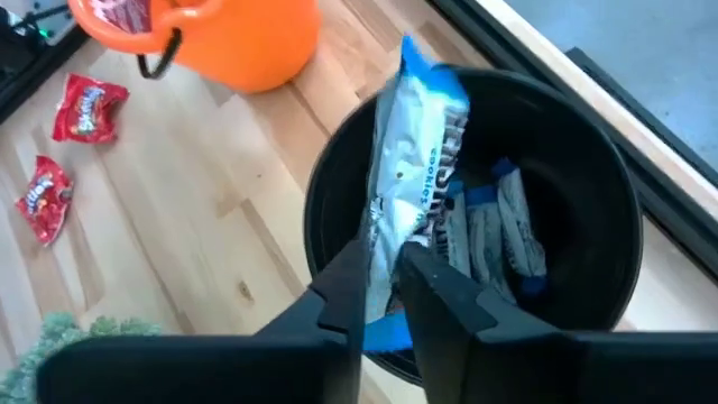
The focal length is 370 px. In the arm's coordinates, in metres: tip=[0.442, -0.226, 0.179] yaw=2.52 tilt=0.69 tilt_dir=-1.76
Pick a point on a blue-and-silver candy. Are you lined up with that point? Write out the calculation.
Blue-and-silver candy: pixel (415, 191)
Where the gripper would land if lowered straight down: (392, 261)
Offset right in the image ~ 0.009 m
Offset up in the image ~ 0.020 m
Image right, in the arm's axes = (cos(yaw), sin(yaw)) = (cos(2.52), sin(2.52)) = (-0.813, 0.582)
Image up, in the arm's axes = (-sin(yaw), cos(yaw)) = (-0.582, -0.813)
Move = offset right * image right + offset up * image up = 0.009 * (-0.813, 0.582) + 0.020 * (-0.582, -0.813) = (-0.019, -0.011) m
New position = tip + move = (0.442, -0.226) + (-0.019, -0.011) = (0.423, -0.237) m
Distance to move = sqrt((-0.019)**2 + (-0.011)**2) = 0.022 m
Lined up (within 0.02 m)? 0.022 >= 0.02, so no
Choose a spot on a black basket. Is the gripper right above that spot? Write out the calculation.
Black basket: pixel (595, 170)
Where the gripper would land if lowered straight down: (392, 261)
Offset right in the image ~ 0.078 m
Offset up in the image ~ 0.046 m
Image right, in the arm's axes = (cos(yaw), sin(yaw)) = (cos(2.52), sin(2.52)) = (-0.813, 0.582)
Image up, in the arm's axes = (-sin(yaw), cos(yaw)) = (-0.582, -0.813)
Move = offset right * image right + offset up * image up = 0.078 * (-0.813, 0.582) + 0.046 * (-0.582, -0.813) = (-0.090, 0.008) m
New position = tip + move = (0.442, -0.226) + (-0.090, 0.008) = (0.352, -0.218) m
Distance to move = sqrt((-0.090)**2 + 0.008**2) = 0.090 m
Lined up (within 0.02 m)? 0.090 >= 0.02, so no
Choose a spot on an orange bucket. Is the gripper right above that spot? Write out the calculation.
Orange bucket: pixel (226, 39)
Where the gripper would land if lowered straight down: (392, 261)
Offset right in the image ~ -0.121 m
Offset up in the image ~ 0.150 m
Image right, in the arm's axes = (cos(yaw), sin(yaw)) = (cos(2.52), sin(2.52)) = (-0.813, 0.582)
Image up, in the arm's axes = (-sin(yaw), cos(yaw)) = (-0.582, -0.813)
Move = offset right * image right + offset up * image up = -0.121 * (-0.813, 0.582) + 0.150 * (-0.582, -0.813) = (0.011, -0.192) m
New position = tip + move = (0.442, -0.226) + (0.011, -0.192) = (0.453, -0.418) m
Distance to move = sqrt(0.011**2 + (-0.192)**2) = 0.192 m
Lined up (within 0.02 m)? 0.192 >= 0.02, so no
